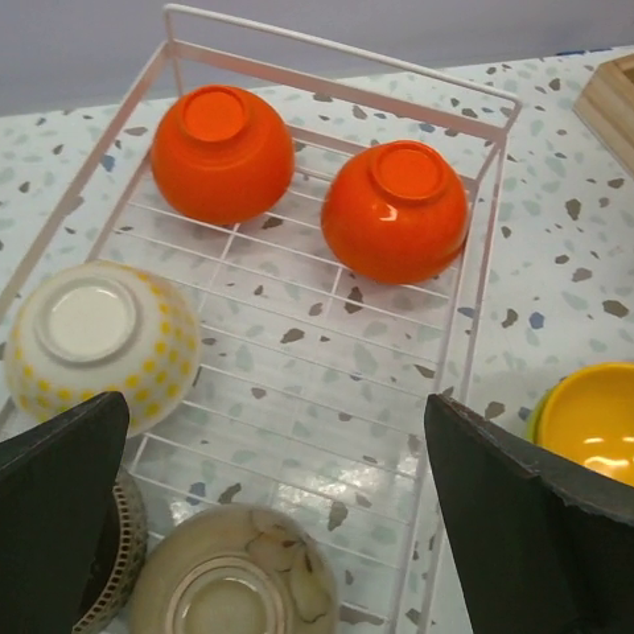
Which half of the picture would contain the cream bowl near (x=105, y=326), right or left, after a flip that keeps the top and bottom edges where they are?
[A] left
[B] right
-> B
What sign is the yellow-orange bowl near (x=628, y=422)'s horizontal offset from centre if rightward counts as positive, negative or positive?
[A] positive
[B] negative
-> A
